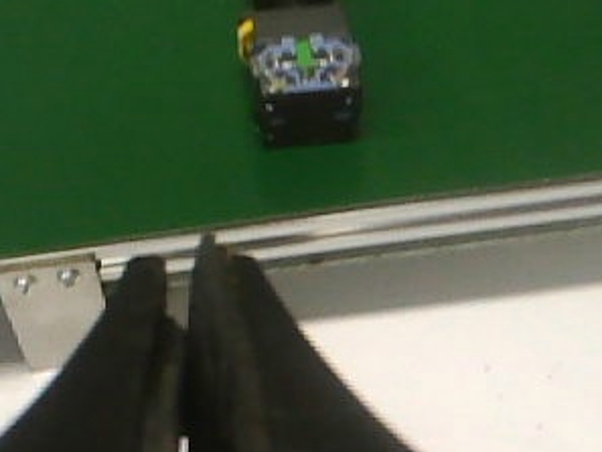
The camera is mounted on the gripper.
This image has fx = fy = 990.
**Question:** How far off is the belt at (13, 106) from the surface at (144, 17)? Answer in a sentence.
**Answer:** The surface at (144, 17) and the belt at (13, 106) sit about 63 mm from each other.

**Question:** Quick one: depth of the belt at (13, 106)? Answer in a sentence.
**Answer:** The camera sees the belt at (13, 106) at a depth of 352 mm.

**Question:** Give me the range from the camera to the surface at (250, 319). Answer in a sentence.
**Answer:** Seen from the camera, the surface at (250, 319) lies at a depth of 102 mm.

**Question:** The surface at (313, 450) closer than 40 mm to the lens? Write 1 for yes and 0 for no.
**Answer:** 0

